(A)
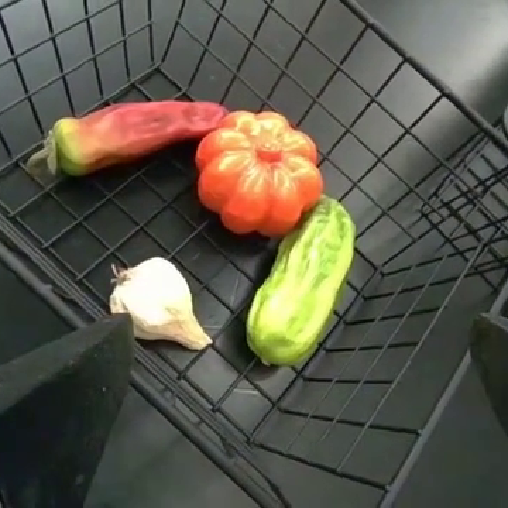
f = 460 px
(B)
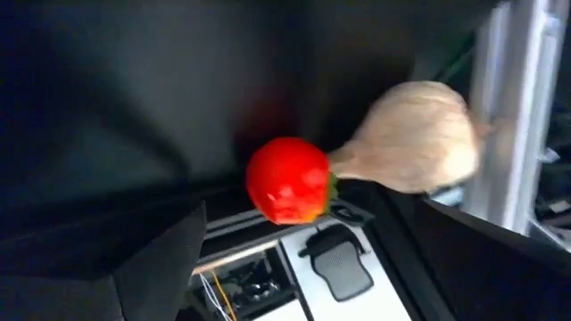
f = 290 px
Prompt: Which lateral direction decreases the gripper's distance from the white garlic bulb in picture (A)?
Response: left

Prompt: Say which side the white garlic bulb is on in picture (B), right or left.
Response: right

